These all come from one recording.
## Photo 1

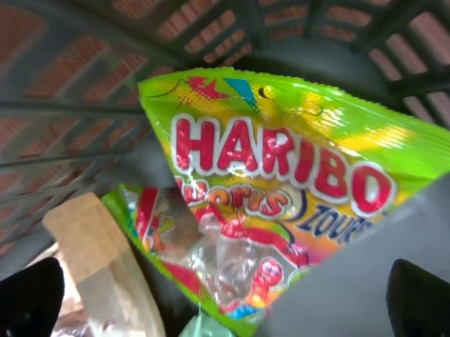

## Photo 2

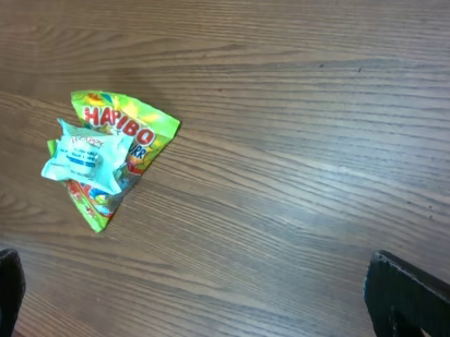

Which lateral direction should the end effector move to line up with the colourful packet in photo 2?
left

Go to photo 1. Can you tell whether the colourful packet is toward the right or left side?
right

